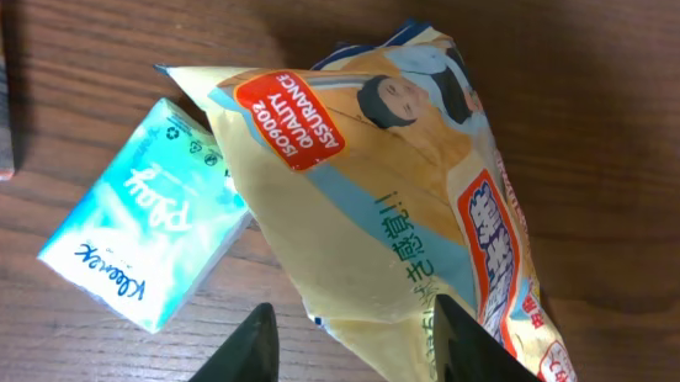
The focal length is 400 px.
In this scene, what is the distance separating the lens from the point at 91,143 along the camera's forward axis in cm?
17.0

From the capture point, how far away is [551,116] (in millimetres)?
202

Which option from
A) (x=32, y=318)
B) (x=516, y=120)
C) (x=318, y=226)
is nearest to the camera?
(x=318, y=226)

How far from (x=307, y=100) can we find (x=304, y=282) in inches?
1.82

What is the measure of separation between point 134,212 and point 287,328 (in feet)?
0.277

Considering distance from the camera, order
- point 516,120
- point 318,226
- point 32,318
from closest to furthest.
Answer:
point 318,226 < point 32,318 < point 516,120

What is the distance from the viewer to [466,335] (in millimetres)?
73

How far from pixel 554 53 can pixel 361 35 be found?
10.2 centimetres

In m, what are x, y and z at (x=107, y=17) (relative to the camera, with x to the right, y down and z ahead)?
(-0.099, -0.074, 0.170)

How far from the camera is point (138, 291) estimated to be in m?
0.144

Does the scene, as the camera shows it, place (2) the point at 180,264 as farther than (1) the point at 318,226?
Yes

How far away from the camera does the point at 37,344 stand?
0.551 ft

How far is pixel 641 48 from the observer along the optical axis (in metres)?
0.211

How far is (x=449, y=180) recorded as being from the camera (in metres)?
0.112

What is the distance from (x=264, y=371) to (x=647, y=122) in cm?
23.8

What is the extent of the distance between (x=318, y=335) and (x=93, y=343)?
97 millimetres

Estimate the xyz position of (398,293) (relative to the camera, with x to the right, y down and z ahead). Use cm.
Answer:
(1.5, 2.7, 10.3)

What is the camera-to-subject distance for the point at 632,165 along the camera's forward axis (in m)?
0.210

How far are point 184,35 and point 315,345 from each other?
152 mm

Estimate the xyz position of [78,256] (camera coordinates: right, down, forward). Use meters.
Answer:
(-0.092, 0.023, 0.141)

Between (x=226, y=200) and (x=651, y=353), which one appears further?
(x=651, y=353)

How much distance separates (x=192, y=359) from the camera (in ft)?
0.582

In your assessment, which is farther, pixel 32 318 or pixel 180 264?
pixel 32 318
